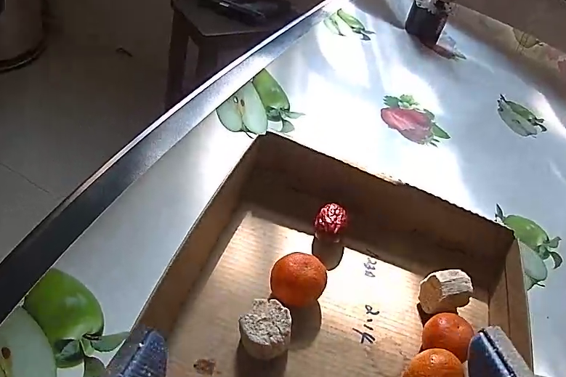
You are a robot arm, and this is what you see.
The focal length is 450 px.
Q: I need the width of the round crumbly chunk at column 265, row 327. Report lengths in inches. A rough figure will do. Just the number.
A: 1
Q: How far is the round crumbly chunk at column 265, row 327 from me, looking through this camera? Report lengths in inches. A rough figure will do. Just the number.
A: 9
